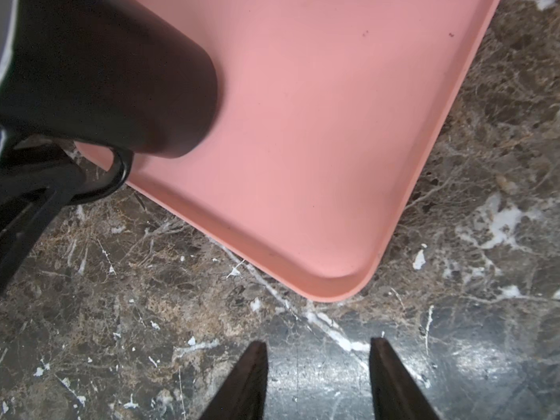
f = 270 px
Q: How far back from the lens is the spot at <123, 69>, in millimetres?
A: 140 mm
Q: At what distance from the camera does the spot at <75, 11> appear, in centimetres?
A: 11.9 cm
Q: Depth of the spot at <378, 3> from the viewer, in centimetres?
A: 15.1 cm
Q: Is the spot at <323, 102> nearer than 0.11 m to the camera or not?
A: no
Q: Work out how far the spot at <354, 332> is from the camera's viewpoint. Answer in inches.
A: 6.4 in
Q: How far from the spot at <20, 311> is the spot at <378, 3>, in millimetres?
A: 397 mm
